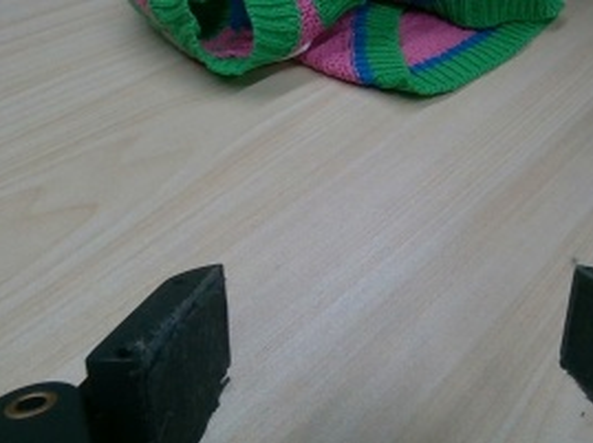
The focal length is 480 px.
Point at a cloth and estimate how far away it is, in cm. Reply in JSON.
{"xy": [415, 47], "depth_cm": 23.6}
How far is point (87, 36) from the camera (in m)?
0.23
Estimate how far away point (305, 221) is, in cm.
17.3
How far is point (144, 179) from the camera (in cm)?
18.1
